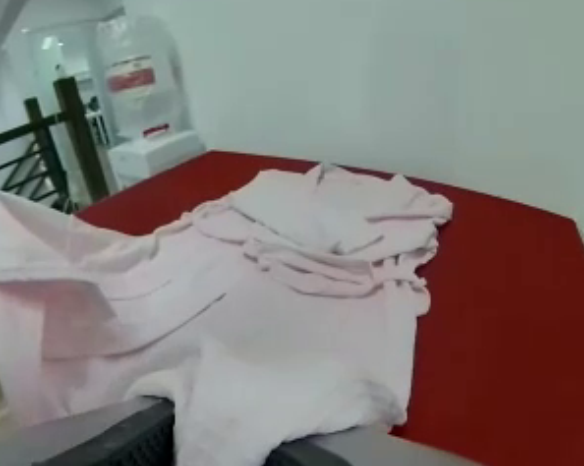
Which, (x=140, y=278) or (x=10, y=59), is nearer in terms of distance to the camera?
(x=140, y=278)

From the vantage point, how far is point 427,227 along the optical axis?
52.6 cm

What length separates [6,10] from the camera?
153.8cm

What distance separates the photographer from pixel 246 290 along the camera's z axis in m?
0.431

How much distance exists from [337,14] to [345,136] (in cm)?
32.9

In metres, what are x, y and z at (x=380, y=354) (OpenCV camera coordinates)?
(0.104, 0.134, 0.330)

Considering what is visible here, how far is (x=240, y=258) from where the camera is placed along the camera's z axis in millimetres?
497

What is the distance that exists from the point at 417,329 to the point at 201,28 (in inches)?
42.57

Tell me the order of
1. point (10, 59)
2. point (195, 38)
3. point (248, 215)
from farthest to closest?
point (10, 59) → point (195, 38) → point (248, 215)

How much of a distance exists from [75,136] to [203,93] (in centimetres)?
158.8

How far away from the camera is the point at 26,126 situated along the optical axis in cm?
154.7

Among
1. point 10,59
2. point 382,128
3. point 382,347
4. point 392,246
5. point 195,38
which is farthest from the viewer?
point 10,59

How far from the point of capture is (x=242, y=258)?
49.8cm

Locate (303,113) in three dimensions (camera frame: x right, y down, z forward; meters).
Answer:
(0.046, -0.360, 0.892)

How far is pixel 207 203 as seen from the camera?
65.1cm

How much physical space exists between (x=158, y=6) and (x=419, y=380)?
1.358 m

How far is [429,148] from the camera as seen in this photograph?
0.766 m

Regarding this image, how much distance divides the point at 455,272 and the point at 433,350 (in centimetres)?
17.1

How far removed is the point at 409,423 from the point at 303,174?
685mm

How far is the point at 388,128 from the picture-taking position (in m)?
0.798

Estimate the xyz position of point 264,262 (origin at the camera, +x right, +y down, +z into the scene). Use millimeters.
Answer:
(-42, 47, 471)

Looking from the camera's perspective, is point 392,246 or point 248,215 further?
point 248,215

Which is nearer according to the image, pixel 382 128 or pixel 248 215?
pixel 248 215
